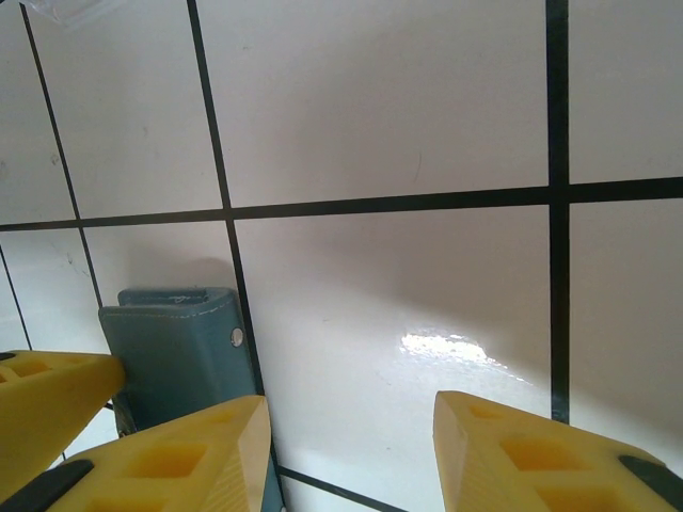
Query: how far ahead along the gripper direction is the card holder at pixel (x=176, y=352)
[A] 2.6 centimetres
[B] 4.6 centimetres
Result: [B]
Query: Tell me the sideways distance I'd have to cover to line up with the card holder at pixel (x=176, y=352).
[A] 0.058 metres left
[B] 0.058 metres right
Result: [A]
